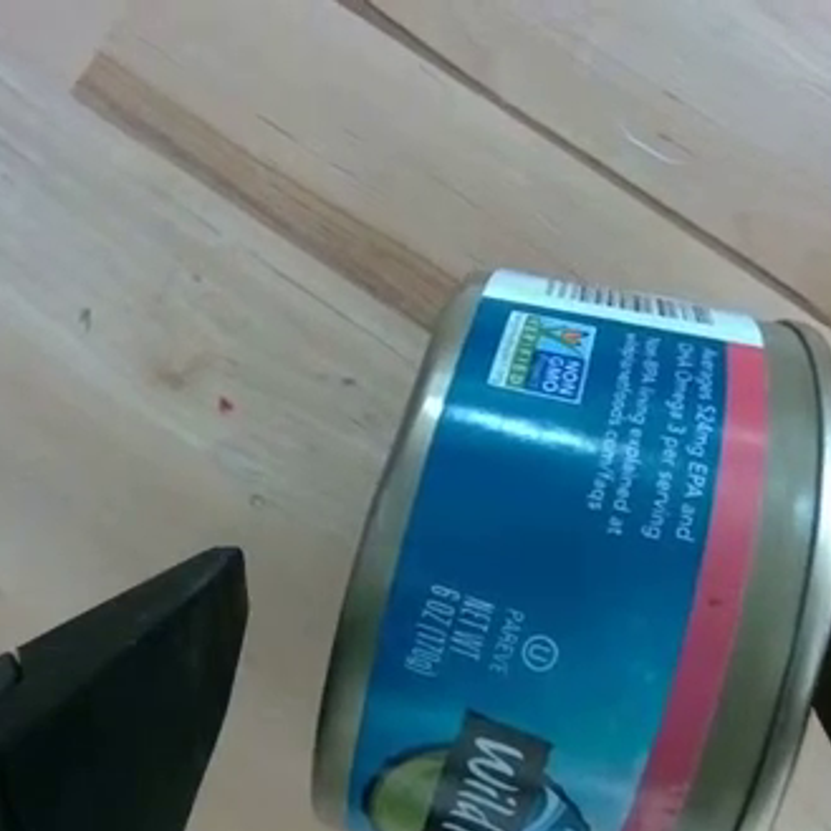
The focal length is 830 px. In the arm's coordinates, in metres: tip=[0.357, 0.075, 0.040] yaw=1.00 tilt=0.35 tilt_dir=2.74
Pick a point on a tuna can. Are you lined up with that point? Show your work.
Tuna can: pixel (592, 602)
Where the gripper would land: (535, 590)
Offset right in the image: about 0.004 m
Offset up in the image: about 0.005 m
Image right, in the arm's axes = (cos(yaw), sin(yaw)) = (cos(1.00), sin(1.00)) = (0.540, 0.841)
Image up, in the arm's axes = (-sin(yaw), cos(yaw)) = (-0.841, 0.540)
Move = offset right * image right + offset up * image up = 0.004 * (0.540, 0.841) + 0.005 * (-0.841, 0.540) = (-0.002, 0.006) m
Target = tip + move = (0.357, 0.075) + (-0.002, 0.006) = (0.355, 0.081) m
Length of the move = sqrt((-0.002)^2 + 0.006^2) = 0.006 m
Lined up (within 0.02 m)? 0.006 < 0.02, so yes
